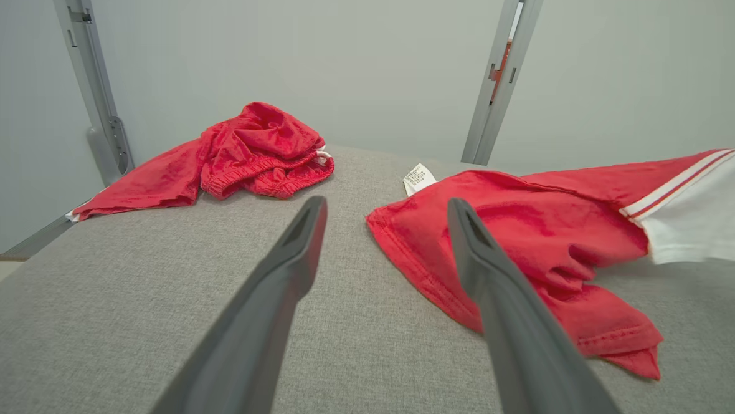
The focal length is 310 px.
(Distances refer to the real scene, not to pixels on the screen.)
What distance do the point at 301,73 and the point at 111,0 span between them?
473 mm

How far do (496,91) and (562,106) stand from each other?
0.169 metres

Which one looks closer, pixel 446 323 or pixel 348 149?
pixel 446 323

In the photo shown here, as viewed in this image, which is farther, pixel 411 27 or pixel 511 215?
pixel 411 27

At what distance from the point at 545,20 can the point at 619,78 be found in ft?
0.775

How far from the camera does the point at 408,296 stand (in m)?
0.253

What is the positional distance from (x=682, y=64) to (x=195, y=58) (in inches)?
45.81

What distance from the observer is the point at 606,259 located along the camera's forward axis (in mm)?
254

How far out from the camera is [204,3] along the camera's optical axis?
0.666 meters

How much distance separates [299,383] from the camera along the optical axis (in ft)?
0.647

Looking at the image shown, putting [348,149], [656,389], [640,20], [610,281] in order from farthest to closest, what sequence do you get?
[640,20] → [348,149] → [610,281] → [656,389]

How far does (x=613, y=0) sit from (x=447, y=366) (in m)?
0.820

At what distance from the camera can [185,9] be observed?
67.5cm

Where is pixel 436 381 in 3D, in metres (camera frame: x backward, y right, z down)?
(-0.204, 0.046, 0.116)

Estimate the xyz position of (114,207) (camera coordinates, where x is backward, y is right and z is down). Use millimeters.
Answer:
(-321, -268, 0)

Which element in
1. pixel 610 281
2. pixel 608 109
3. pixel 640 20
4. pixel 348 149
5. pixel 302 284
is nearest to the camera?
pixel 302 284

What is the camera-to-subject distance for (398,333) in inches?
8.96

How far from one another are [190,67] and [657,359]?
971 millimetres

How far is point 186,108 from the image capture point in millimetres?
802

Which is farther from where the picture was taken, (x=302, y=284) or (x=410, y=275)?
(x=410, y=275)

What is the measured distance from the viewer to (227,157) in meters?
0.348

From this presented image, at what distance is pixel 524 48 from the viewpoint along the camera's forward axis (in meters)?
0.658

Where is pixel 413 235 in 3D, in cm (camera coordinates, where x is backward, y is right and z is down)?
(-27.5, 4.2, 2.6)
